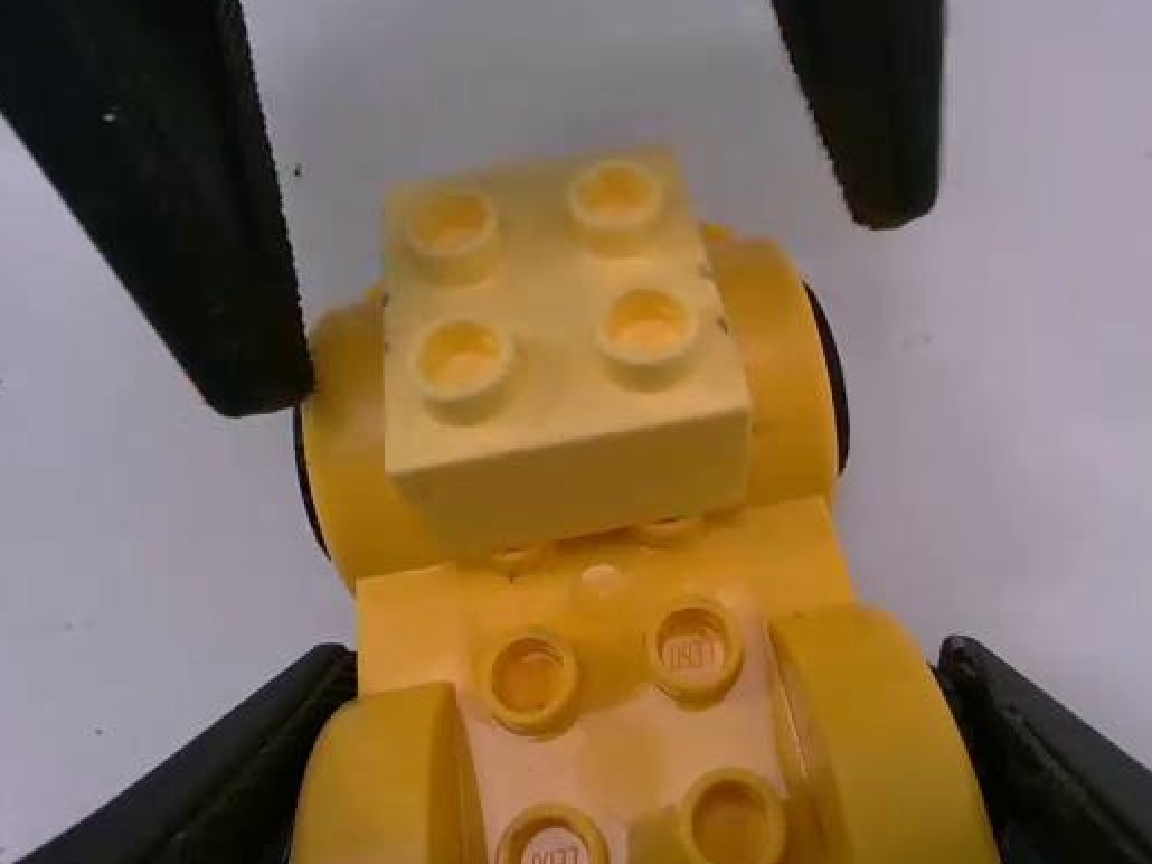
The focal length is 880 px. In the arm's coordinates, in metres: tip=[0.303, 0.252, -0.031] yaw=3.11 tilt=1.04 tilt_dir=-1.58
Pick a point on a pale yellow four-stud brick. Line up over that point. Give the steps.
Pale yellow four-stud brick: pixel (569, 471)
Spot straight below the gripper: (644, 692)
Error right in the image ~ -0.006 m
Error up in the image ~ 0.013 m
Image right, in the arm's axes = (cos(yaw), sin(yaw)) = (cos(3.11), sin(3.11)) = (-1.000, 0.032)
Image up, in the arm's axes = (-sin(yaw), cos(yaw)) = (-0.032, -1.000)
Move = error right * image right + error up * image up = -0.006 * (-1.000, 0.032) + 0.013 * (-0.032, -1.000) = (0.006, -0.013) m
Goal = tip + move = (0.303, 0.252) + (0.006, -0.013) = (0.309, 0.239) m
Distance to move = sqrt(0.006**2 + (-0.013)**2) = 0.014 m
Lined up before the move (within 0.02 m)? 0.014 < 0.02, so yes
